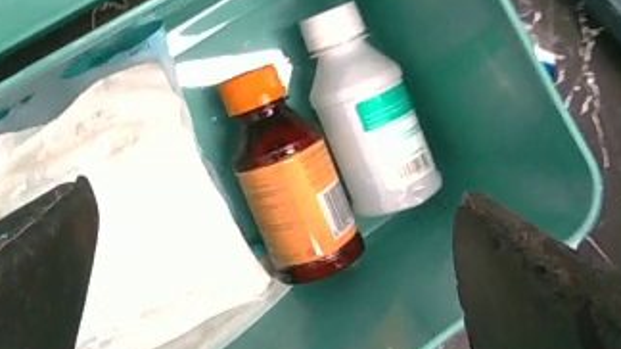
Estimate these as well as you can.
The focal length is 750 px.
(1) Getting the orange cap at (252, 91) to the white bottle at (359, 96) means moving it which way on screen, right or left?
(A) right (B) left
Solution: A
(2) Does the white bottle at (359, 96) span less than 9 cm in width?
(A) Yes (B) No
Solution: A
